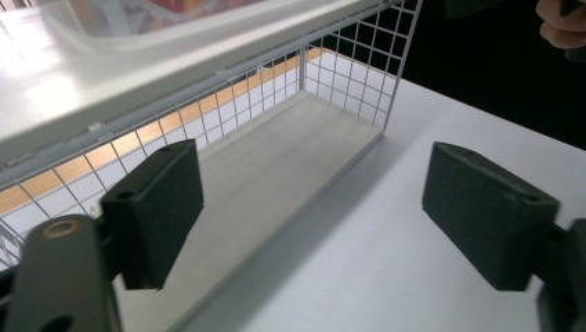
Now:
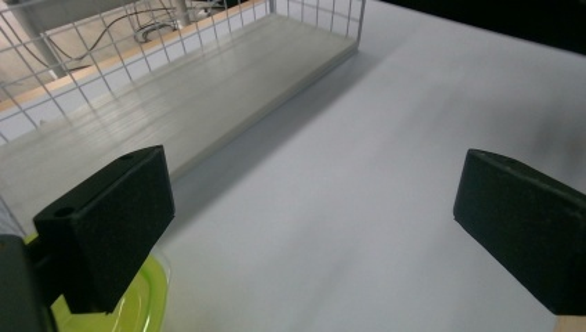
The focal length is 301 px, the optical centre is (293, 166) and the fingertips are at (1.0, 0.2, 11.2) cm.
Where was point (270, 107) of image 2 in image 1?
[306, 203]
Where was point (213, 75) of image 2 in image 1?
[250, 164]
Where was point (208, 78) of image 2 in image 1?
[246, 167]
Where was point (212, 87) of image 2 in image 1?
[251, 179]
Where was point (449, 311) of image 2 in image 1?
out of view
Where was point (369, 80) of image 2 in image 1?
[397, 173]
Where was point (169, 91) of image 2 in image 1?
[211, 180]
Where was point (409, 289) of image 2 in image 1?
out of view
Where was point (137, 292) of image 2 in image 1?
out of view
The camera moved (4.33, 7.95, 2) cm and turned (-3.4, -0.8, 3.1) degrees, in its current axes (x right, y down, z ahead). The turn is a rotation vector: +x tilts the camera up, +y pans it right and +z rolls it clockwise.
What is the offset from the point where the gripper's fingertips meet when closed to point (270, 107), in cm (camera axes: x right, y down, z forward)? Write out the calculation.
Same point in image 1: (306, 203)
Lens distortion: small
Without the rotation = (306, 203) rotated by (3.4, 0.8, -3.1) degrees = (312, 184)
Disparity in y = 184 - 107 = 77 px
Pixels from centre = 184 - 166 = 18 px
Depth = (focal length * move down - pixels from centre * move ahead) / disparity = (301 * 7.95 - 18 * 2) / 77 = (2392.95 - 36) / 77 = 2356.95 / 77 = 30.6 cm
Right of the camera = (x - centre x) * depth / focal length = (270 - 293) * 30.6 / 301 = -2.3 cm
Down from the camera = (y - centre y) * depth / focal length = (107 - 166) * 30.6 / 301 = -6.0 cm
Offset = (right, down, depth) - fingertips = (-2.3, -6.0, 30.6) - (1.0, 0.2, 11.2) = (-3.3, -6.2, 19.4) cm
Between the fingers? no
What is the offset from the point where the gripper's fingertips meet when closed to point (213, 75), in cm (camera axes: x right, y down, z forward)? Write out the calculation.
Same point in image 1: (250, 164)
Lens distortion: small
Without the rotation = (250, 164) rotated by (3.4, 0.8, -3.1) degrees = (254, 148)
Disparity in y = 148 - 75 = 73 px
Pixels from centre = 148 - 166 = -18 px
Depth = (focal length * move down - pixels from centre * move ahead) / disparity = (301 * 7.95 - (-18) * 2) / 73 = (2392.95 - (-36)) / 73 = 2428.95 / 73 = 33.3 cm
Right of the camera = (x - centre x) * depth / focal length = (213 - 293) * 33.3 / 301 = -8.9 cm
Down from the camera = (y - centre y) * depth / focal length = (75 - 166) * 33.3 / 301 = -10.1 cm
Offset = (right, down, depth) - fingertips = (-8.9, -10.1, 33.3) - (1.0, 0.2, 11.2) = (-9.9, -10.3, 22.1) cm
Between the fingers? no
